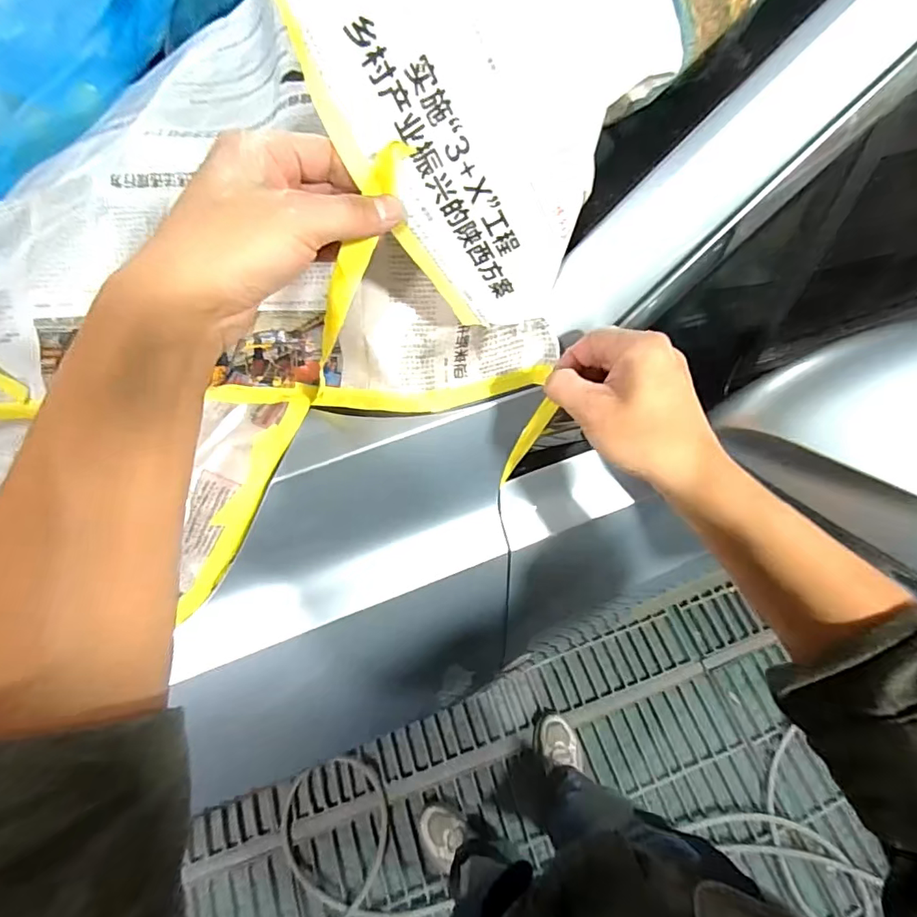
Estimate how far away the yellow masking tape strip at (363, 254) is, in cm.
28.5
